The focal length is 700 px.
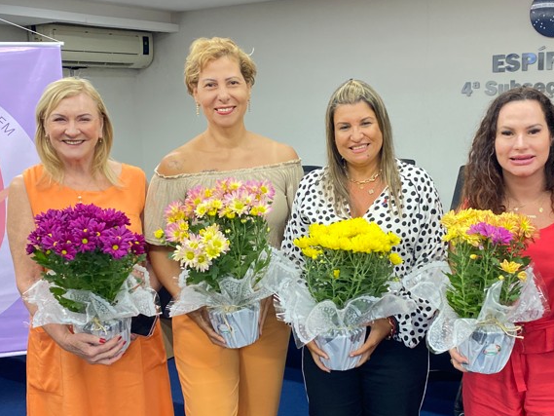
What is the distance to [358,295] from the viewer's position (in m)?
1.64

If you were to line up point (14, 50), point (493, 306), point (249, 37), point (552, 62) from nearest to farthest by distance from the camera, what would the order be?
point (493, 306) → point (14, 50) → point (552, 62) → point (249, 37)

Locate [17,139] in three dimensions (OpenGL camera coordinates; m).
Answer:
(-1.19, 0.31, -3.33)

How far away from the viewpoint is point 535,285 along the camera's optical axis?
61.6 inches

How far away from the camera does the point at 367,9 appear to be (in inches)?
229

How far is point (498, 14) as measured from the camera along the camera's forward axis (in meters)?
5.12

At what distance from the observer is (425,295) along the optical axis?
1.65m

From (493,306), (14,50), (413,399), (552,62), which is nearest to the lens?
(493,306)

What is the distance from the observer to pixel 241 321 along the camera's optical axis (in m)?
1.81

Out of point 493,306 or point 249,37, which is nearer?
point 493,306

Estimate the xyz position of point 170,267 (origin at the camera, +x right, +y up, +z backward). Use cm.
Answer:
(-31, -17, -207)

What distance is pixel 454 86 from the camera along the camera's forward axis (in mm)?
5438

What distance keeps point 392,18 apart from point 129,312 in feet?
14.7

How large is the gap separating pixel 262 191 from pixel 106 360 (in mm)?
630

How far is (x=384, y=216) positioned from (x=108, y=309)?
74 cm

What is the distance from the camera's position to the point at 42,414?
6.68ft

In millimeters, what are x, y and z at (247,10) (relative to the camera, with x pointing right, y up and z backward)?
(-266, 1850, -6627)

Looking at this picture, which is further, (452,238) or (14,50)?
(14,50)

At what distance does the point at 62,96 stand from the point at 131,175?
0.29 metres

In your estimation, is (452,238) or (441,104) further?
(441,104)

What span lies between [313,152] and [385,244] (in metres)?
4.88

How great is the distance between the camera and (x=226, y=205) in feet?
5.70

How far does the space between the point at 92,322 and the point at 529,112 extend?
1237 millimetres
